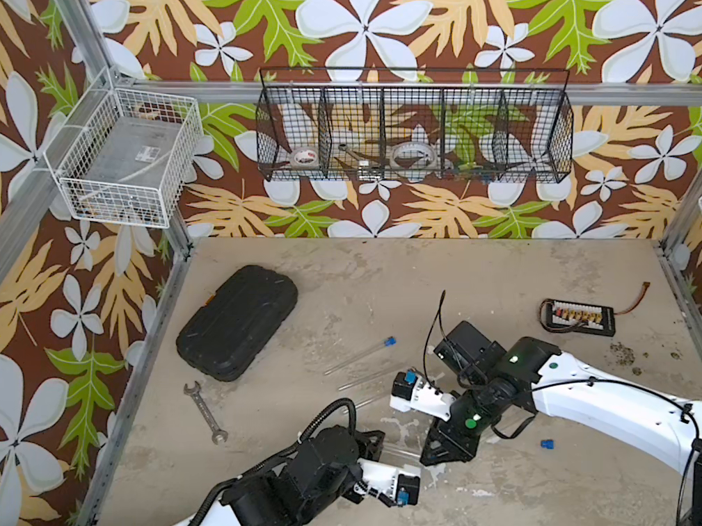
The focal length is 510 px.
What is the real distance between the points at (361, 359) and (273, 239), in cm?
43.1
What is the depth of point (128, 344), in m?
1.04
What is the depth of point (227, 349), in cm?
96.9
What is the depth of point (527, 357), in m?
0.61
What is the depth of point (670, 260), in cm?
126.9
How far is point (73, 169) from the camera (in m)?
0.80
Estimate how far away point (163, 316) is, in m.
1.14
